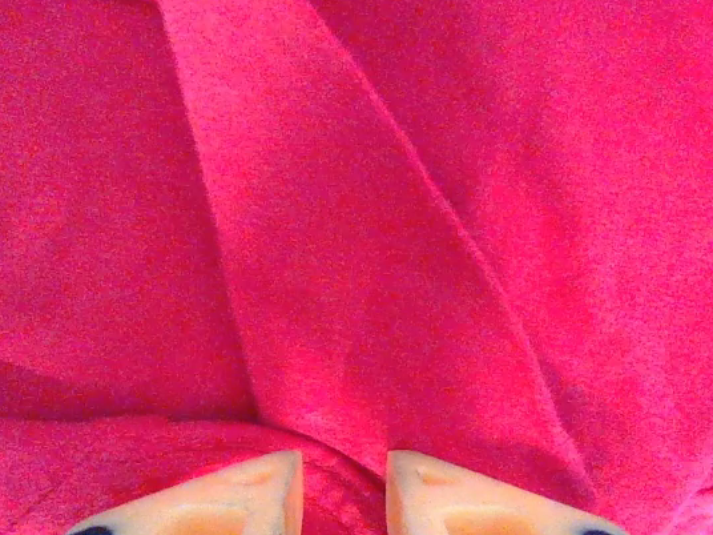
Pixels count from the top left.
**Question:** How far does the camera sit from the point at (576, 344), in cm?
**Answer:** 9.9 cm

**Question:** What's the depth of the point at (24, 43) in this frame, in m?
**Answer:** 0.067 m

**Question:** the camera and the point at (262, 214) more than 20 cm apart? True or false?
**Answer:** False

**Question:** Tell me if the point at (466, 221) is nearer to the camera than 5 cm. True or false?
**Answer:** False

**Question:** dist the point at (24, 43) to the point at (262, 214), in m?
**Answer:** 0.038 m

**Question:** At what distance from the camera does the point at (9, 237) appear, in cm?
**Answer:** 7.5 cm

